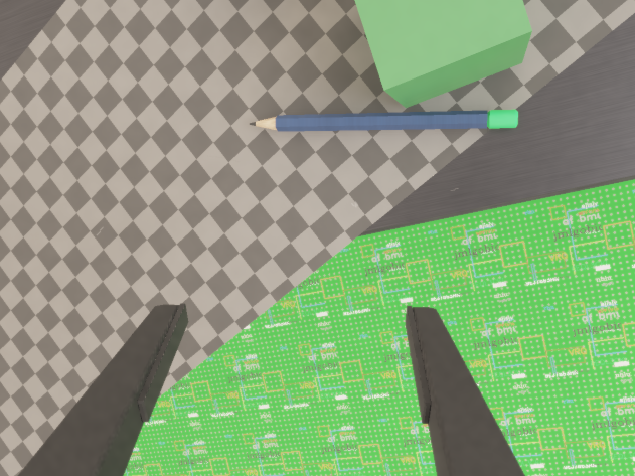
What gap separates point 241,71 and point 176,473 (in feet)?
4.090

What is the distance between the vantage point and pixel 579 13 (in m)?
0.223

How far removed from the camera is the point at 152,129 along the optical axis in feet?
0.966

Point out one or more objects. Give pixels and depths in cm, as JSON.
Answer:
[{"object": "block", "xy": [442, 41], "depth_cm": 18.9}, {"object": "pencil", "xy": [392, 121], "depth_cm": 24.6}]

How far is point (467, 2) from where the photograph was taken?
0.185 meters

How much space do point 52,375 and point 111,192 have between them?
12.5cm

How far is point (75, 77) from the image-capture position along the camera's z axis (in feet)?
1.003

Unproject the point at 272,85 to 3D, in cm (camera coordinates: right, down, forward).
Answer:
(-2.3, -7.8, 27.0)

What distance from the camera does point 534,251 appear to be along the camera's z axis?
97.6 centimetres

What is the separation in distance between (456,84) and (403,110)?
29 millimetres

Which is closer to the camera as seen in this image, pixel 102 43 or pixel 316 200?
pixel 316 200

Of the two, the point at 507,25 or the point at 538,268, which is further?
the point at 538,268

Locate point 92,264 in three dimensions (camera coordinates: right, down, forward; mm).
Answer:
(-133, 15, 318)

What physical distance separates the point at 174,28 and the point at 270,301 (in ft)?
0.504

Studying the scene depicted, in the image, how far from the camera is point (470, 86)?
0.240 m

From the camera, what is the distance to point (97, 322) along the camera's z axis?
32.2cm

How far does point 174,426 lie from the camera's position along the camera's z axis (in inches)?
50.26
